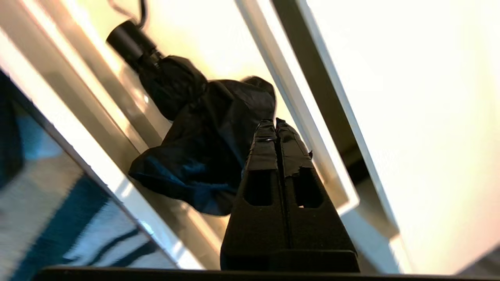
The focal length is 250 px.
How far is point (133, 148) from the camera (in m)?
0.27
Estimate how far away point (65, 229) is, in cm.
63.9
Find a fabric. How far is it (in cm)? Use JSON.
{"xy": [188, 169], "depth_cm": 21.9}
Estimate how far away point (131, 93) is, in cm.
29.2
